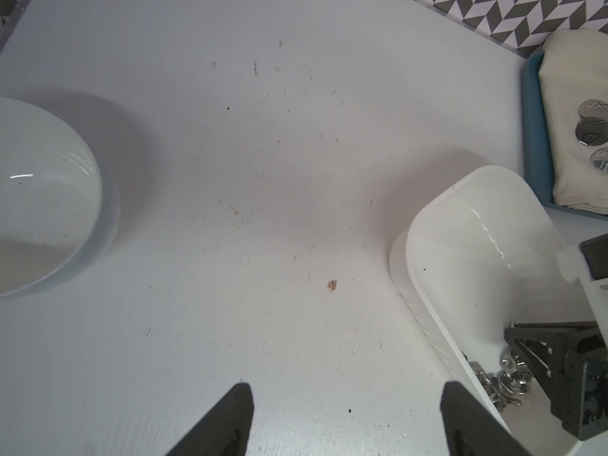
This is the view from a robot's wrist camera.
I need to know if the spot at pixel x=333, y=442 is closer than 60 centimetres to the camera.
Yes

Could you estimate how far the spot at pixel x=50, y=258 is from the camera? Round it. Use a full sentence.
The spot at pixel x=50, y=258 sits 22 centimetres from the camera.

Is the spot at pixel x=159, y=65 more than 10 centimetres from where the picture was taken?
Yes

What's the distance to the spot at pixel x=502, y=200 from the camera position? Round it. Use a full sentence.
The distance from the camera to the spot at pixel x=502, y=200 comes out to 27 centimetres.

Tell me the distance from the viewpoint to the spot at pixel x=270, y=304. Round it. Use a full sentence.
Looking through the camera, the spot at pixel x=270, y=304 is about 24 centimetres away.

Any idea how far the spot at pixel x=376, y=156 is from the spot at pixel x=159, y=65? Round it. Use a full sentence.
Measured in 3D, the distance from the spot at pixel x=376, y=156 to the spot at pixel x=159, y=65 is 24 centimetres.

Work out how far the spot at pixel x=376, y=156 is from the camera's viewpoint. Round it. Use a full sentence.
The distance between the lens and the spot at pixel x=376, y=156 is 29 centimetres.

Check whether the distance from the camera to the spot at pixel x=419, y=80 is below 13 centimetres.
No

